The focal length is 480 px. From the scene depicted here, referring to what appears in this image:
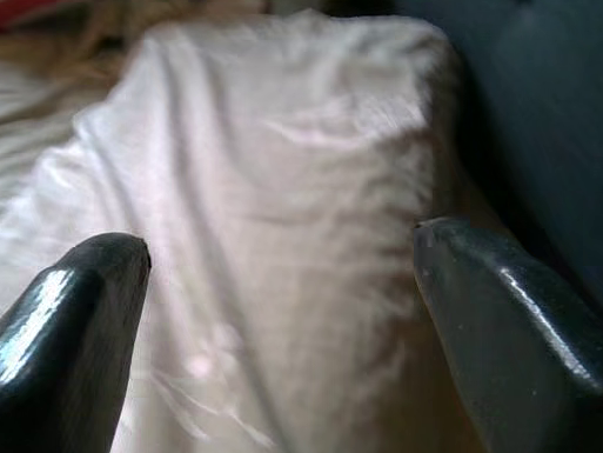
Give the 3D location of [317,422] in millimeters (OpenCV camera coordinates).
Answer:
(8, 95, 226)

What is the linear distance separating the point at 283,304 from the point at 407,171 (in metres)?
0.155

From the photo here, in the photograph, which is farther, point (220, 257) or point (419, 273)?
point (220, 257)

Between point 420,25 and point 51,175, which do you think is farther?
point 420,25

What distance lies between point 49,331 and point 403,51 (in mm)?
473

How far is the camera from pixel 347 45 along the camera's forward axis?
0.491m

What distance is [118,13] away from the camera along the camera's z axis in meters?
0.693

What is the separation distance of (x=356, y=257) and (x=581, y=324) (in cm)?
24.1

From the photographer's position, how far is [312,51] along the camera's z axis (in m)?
0.491

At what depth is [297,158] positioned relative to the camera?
1.241 ft

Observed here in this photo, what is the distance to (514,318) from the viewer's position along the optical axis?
0.069m

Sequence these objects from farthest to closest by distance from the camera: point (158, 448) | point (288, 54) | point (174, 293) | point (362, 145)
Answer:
point (288, 54), point (362, 145), point (174, 293), point (158, 448)

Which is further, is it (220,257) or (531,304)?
(220,257)

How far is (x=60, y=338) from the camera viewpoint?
0.197 feet

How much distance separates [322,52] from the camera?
0.487 metres

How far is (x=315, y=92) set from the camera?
0.443 meters

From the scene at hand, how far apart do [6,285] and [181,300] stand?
0.440ft

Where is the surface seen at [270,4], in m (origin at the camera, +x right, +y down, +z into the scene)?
(-0.046, -0.323, 0.696)

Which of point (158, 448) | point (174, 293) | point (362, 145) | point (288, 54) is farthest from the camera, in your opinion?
point (288, 54)

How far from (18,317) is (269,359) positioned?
19.9cm

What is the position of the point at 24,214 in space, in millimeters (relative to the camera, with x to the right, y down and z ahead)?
(-224, -9, 371)

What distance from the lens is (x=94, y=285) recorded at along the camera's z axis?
70mm

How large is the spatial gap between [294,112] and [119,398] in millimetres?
368
